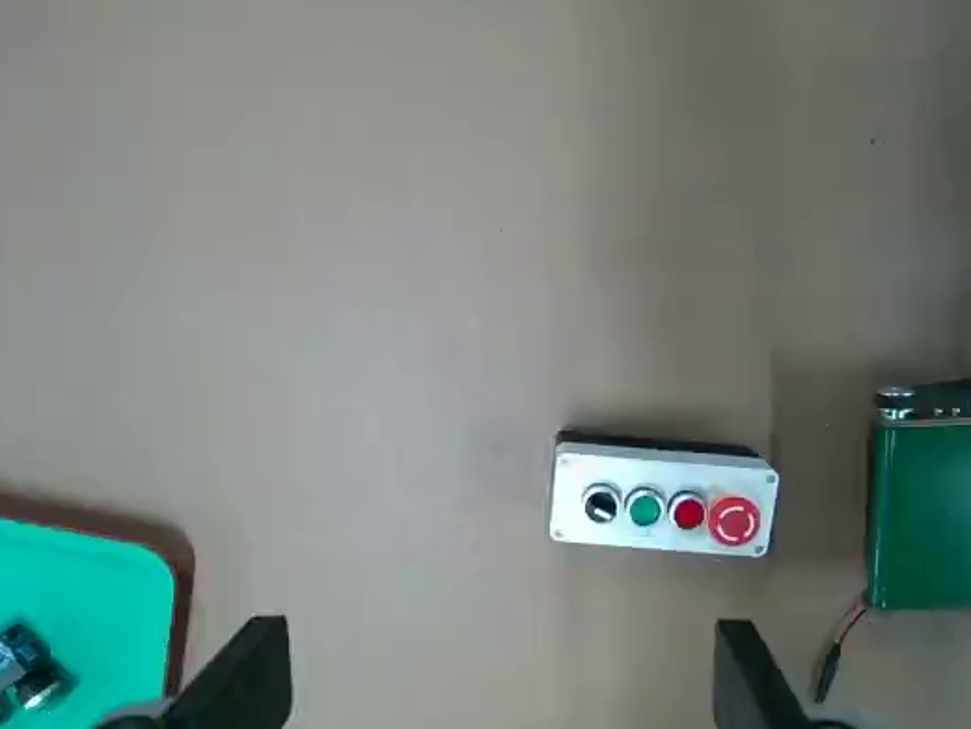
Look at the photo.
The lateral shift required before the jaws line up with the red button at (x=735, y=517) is 143 millimeters right.
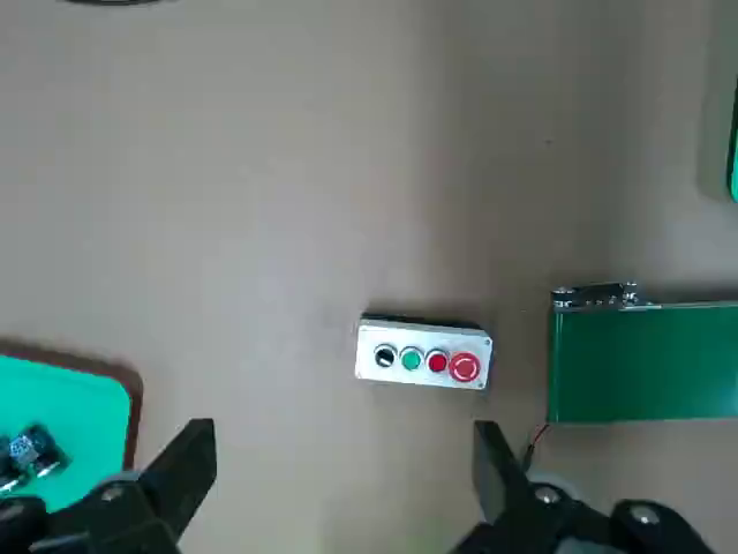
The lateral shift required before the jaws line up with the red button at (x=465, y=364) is 118 millimeters right.
